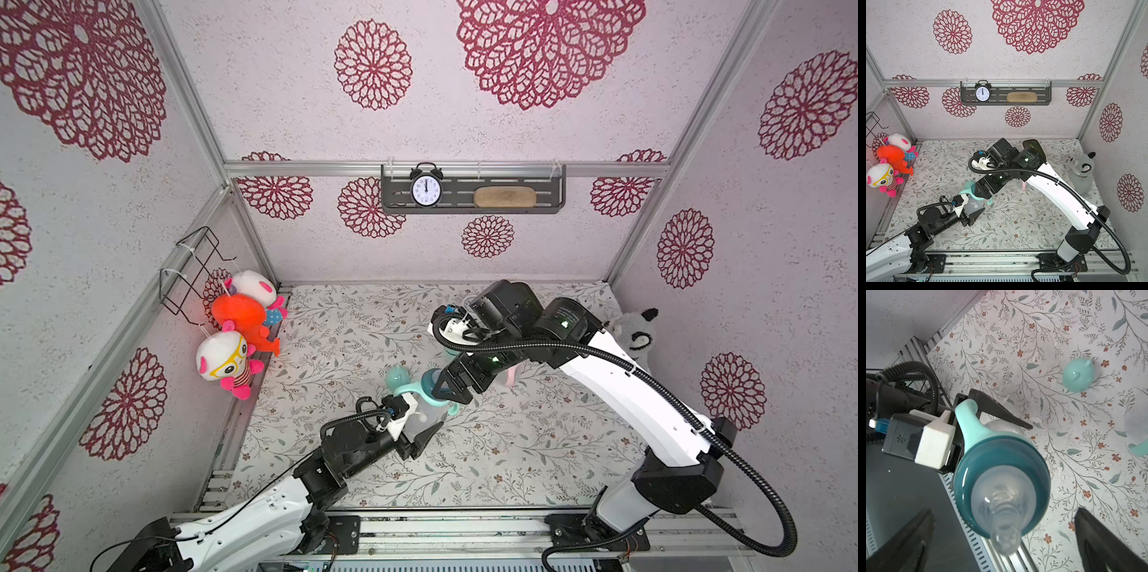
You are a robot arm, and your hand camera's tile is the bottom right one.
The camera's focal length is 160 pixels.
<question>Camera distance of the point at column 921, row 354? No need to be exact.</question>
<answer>55 cm.</answer>
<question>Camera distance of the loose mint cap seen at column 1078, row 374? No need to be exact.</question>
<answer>33 cm.</answer>
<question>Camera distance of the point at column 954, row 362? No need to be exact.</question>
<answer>50 cm.</answer>
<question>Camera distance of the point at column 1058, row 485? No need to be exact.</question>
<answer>37 cm.</answer>
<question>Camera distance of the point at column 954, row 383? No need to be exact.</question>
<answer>49 cm.</answer>
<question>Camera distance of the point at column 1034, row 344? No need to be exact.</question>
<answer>42 cm.</answer>
